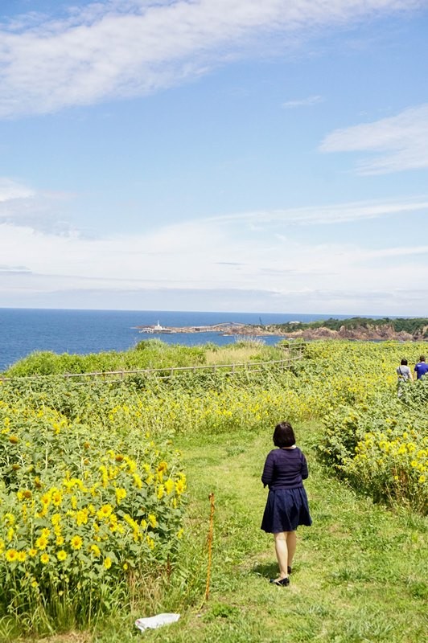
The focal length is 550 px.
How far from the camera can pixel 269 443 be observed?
1202 centimetres

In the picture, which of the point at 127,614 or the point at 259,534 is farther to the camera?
the point at 259,534

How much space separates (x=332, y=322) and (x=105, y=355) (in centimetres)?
5680

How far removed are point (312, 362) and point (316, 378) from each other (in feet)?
15.7

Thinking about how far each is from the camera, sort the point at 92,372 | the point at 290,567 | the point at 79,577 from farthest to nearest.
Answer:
the point at 92,372 → the point at 290,567 → the point at 79,577

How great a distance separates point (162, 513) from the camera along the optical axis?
17.3 ft

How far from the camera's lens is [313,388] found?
54.4ft

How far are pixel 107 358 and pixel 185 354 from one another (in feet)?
11.9

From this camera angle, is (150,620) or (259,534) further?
(259,534)

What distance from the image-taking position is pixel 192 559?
19.0 ft

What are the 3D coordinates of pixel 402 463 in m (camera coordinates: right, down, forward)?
(2.60, 1.96, 7.61)

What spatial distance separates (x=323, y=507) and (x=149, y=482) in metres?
3.43

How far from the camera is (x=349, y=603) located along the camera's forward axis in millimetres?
5109

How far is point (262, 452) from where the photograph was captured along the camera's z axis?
439 inches

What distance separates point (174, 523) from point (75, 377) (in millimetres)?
12610

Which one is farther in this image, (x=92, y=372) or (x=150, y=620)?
(x=92, y=372)

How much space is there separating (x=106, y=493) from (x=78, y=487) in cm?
29

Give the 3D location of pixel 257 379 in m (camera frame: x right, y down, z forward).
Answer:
(1.48, 2.01, 19.00)

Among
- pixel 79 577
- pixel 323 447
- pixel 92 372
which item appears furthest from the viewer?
pixel 92 372

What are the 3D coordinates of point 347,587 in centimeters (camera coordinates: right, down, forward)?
(132, 263, 545)

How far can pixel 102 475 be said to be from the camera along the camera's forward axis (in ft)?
17.5

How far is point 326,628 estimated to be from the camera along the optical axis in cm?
454

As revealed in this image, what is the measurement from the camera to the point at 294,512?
5586mm
